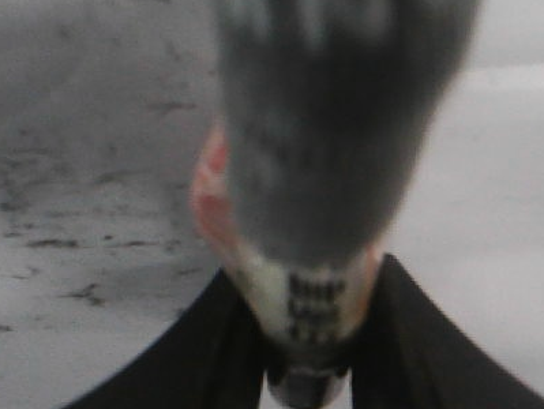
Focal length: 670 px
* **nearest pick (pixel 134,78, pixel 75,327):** pixel 134,78
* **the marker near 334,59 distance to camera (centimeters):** 9
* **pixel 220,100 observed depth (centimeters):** 10
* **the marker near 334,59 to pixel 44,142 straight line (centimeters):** 5
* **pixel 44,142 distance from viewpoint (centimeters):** 10
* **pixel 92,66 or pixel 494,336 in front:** pixel 92,66
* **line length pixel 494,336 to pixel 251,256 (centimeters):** 7
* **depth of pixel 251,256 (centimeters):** 11
